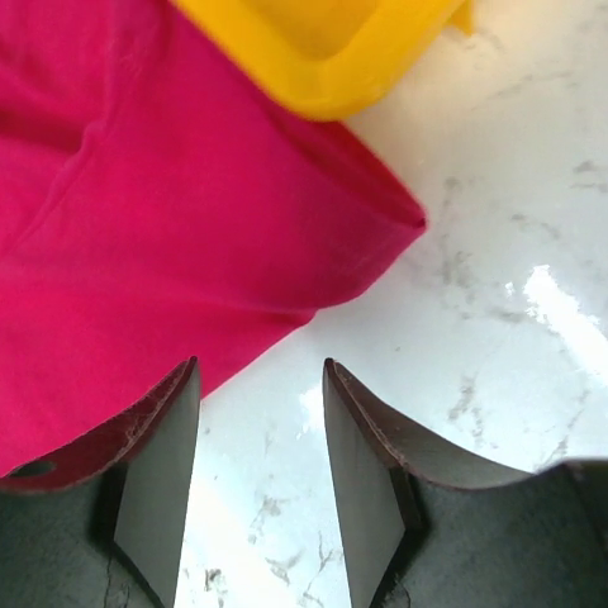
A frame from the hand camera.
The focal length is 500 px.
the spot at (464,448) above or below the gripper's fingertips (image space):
below
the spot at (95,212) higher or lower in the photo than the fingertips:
higher
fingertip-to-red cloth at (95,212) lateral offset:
left: 7.1 cm
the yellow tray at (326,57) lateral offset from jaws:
right: 1.7 cm
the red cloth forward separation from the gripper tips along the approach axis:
9.0 cm
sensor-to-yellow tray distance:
12.4 cm
